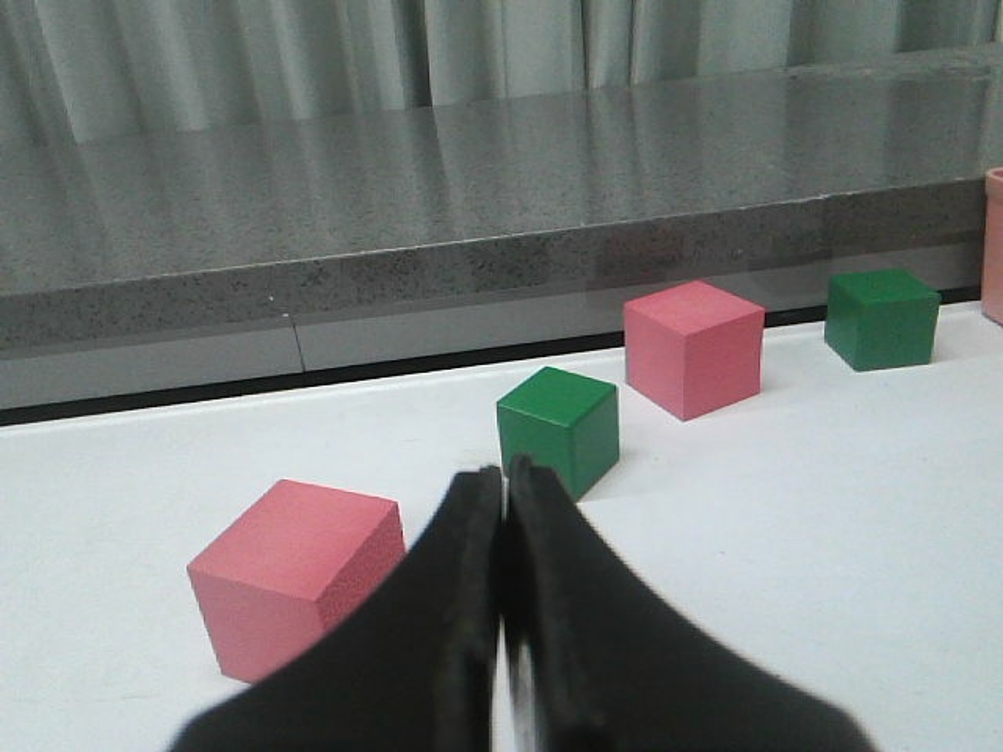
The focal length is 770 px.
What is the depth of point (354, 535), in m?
0.309
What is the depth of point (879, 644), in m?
0.313
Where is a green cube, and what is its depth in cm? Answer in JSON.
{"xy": [558, 419], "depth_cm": 39.6}
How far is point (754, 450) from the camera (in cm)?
43.7
